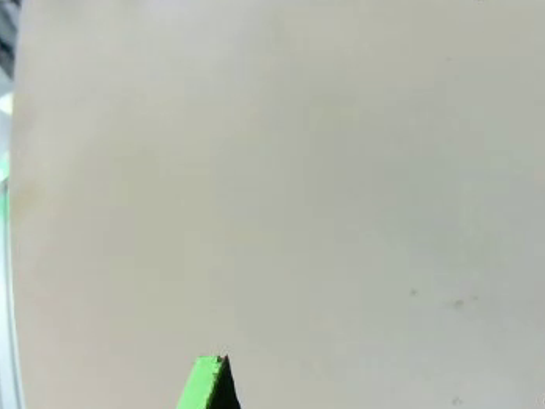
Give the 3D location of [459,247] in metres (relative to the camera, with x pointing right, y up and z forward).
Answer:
(0.105, -0.024, 0.308)

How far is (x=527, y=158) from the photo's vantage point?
0.323 meters

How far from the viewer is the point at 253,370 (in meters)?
0.317

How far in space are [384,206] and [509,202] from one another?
0.250ft

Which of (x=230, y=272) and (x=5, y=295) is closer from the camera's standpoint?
(x=230, y=272)

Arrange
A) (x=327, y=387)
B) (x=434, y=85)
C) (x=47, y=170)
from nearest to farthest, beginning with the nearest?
(x=327, y=387)
(x=434, y=85)
(x=47, y=170)

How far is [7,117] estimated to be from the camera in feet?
2.884

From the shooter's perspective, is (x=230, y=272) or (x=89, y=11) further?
(x=89, y=11)

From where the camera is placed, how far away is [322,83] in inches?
17.00

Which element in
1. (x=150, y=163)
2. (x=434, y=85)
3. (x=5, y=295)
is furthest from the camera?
(x=5, y=295)

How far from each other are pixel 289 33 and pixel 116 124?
0.177 meters

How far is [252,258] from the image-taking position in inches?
14.31

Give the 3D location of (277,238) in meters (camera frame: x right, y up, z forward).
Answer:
(0.003, -0.021, 0.364)

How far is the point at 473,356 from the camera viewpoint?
0.271 meters

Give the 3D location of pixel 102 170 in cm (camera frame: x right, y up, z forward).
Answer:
(-14.8, 2.9, 48.0)

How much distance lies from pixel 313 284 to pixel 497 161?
13.6 cm

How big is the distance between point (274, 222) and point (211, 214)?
5.1 cm

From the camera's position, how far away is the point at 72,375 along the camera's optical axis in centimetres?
36.9

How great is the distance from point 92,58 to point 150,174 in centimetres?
23.9

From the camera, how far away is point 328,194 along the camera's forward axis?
0.367 meters

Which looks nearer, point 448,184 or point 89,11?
point 448,184

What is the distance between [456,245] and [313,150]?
128 millimetres

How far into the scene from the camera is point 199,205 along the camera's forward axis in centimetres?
40.9
